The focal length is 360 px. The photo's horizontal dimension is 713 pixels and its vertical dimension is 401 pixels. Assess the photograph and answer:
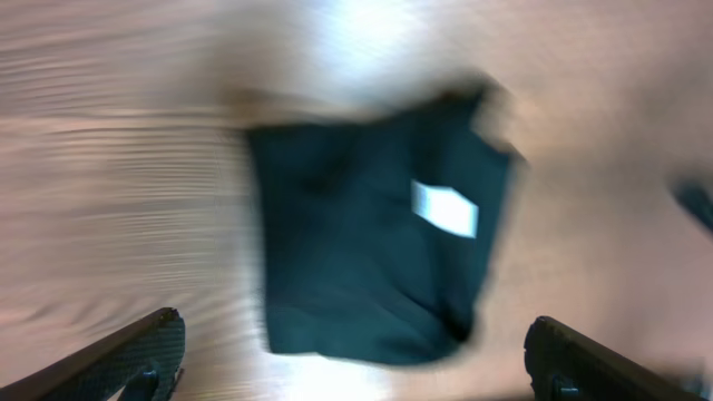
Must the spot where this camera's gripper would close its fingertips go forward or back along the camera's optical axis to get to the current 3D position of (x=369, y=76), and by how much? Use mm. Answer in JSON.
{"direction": "forward", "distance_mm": 180}

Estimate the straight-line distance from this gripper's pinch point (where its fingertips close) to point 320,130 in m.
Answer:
0.21

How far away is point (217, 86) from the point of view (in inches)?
10.32

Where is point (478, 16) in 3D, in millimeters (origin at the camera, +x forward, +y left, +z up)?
(270, -90, 139)

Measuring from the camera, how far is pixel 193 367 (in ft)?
1.19

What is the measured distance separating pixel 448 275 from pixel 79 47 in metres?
0.35

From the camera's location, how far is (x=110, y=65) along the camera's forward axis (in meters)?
0.25

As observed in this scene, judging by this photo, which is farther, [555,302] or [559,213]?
[555,302]

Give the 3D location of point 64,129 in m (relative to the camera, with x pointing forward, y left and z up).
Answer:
(0.258, 0.212, 0.052)

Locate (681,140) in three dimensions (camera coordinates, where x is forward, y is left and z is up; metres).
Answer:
(0.341, -0.308, 0.058)

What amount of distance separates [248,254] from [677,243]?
45.4 centimetres

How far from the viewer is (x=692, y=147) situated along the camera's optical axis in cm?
34.6

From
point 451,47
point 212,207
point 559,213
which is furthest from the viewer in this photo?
point 559,213

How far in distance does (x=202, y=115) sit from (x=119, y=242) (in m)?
0.13

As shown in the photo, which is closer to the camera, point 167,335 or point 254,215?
point 167,335

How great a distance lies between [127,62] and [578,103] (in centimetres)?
35.5

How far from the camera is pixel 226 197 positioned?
29.6 cm

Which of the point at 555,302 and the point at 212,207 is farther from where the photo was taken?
the point at 555,302

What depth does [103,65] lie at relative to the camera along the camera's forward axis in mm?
246

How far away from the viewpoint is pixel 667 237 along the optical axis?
1.274 ft

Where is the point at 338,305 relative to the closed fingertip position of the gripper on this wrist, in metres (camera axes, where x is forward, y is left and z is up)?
(0.252, 0.018, -0.066)

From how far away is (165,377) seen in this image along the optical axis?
0.286 feet

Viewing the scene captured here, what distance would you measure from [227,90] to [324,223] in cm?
13.0

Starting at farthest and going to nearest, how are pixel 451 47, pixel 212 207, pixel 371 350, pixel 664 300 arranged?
pixel 664 300 > pixel 371 350 > pixel 212 207 > pixel 451 47

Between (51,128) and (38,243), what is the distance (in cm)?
9.9

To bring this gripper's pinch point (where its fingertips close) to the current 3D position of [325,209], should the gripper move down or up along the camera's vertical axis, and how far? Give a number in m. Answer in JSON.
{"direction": "up", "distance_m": 0.027}

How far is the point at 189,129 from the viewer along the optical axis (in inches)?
10.67
